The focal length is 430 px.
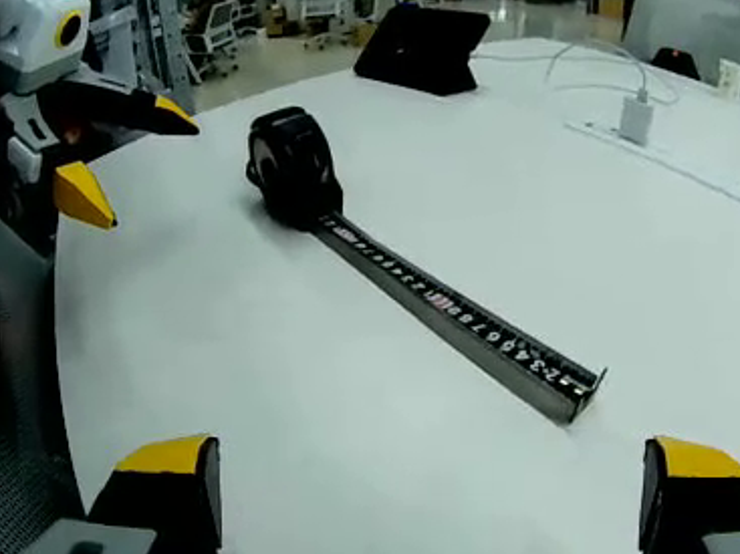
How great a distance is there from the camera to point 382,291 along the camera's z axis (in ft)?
0.895

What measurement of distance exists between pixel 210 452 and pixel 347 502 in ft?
0.299

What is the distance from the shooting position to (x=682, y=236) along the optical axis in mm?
283

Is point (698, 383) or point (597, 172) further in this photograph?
point (597, 172)

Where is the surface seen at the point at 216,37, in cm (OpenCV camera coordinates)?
(-157.8, -225.3, 350.0)

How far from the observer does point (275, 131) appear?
30.3cm

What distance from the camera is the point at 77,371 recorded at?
238 mm

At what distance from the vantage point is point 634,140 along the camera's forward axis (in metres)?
0.420

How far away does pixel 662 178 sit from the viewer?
1.168 feet

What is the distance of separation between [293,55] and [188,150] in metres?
4.044

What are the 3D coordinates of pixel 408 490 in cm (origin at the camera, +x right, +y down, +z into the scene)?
(1.4, 9.5, 17.3)

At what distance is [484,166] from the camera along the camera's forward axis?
0.389 m

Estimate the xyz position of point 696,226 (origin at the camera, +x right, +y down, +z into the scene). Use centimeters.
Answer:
(28.1, -3.8, 29.0)

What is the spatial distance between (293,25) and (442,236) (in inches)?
211.48

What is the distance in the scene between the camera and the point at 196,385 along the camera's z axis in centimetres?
22.7

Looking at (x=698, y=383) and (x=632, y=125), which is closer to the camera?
(x=698, y=383)

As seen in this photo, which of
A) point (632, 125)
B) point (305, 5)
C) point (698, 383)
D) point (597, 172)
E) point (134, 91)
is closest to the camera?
point (698, 383)

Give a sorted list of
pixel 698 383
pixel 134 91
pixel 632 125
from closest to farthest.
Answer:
1. pixel 698 383
2. pixel 134 91
3. pixel 632 125

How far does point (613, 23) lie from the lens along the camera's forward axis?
13.078ft

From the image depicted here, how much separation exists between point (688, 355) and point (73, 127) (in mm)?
446

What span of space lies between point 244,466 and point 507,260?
0.210 m

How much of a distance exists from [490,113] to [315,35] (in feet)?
15.835

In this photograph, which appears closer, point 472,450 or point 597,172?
point 472,450
